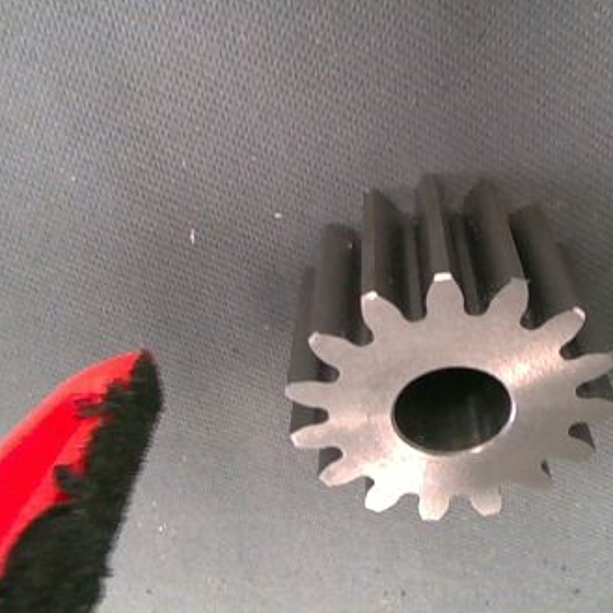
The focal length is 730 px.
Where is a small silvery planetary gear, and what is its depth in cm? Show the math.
Pixel: (481, 397)
Edges: (430, 179), (460, 496)
Size in pixels = √((460 - 430)² + (496 - 179)²) = 318 px
Real size ≈ 4.1 cm
Depth = focal length · real size / size in pixels = 730 · 4.1 / 318 = 9.4 cm
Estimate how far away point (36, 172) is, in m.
0.09
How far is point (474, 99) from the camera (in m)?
0.09
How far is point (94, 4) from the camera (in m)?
0.08
